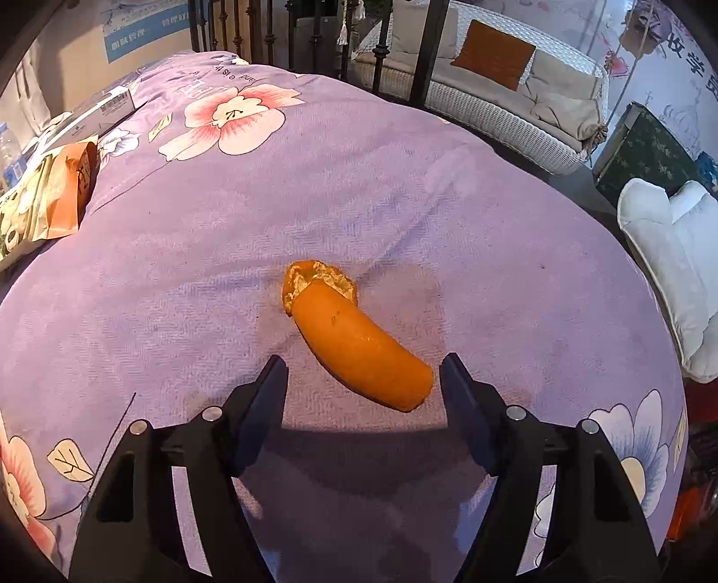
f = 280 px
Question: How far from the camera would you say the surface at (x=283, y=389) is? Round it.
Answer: 10 cm

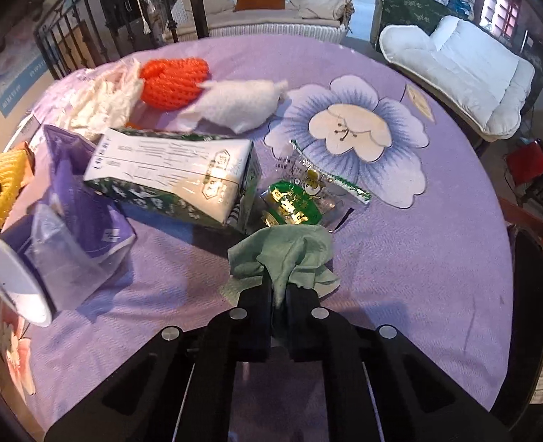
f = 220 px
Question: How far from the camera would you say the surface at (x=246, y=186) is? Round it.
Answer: 11 cm

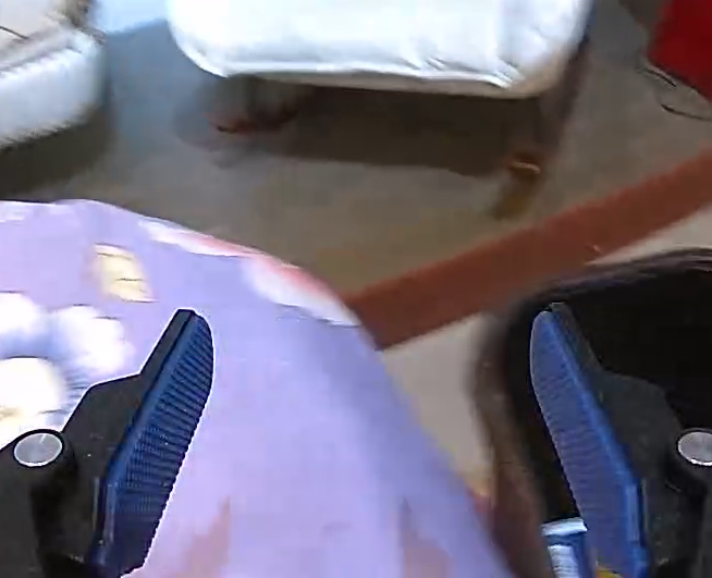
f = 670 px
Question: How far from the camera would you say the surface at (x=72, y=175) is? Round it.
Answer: 149 cm

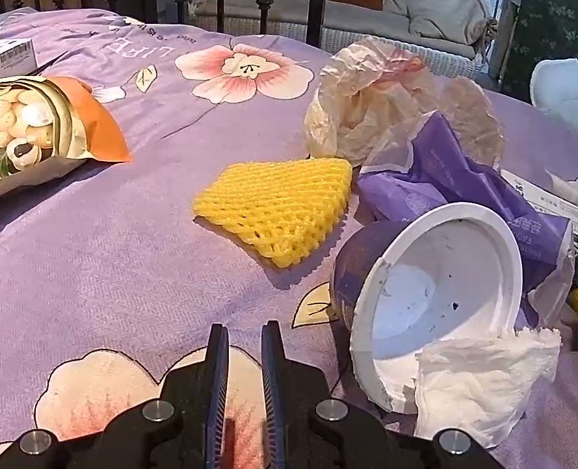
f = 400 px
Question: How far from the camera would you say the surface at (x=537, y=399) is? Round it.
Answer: 17 cm

